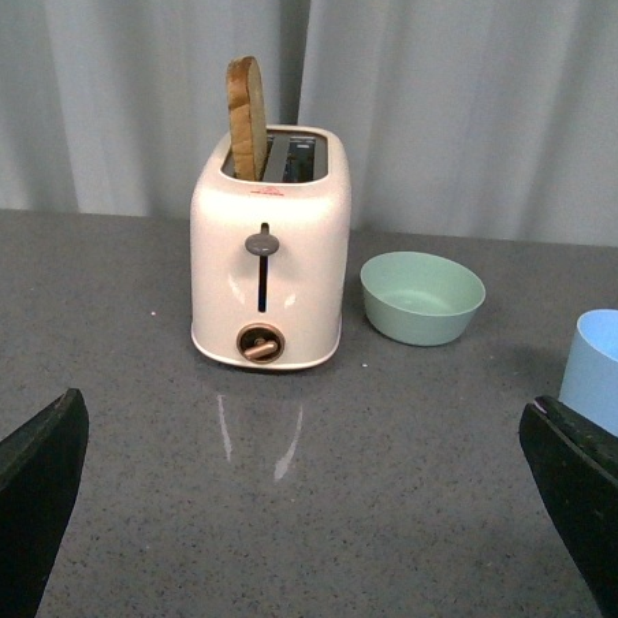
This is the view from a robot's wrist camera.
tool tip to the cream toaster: 29.4 cm
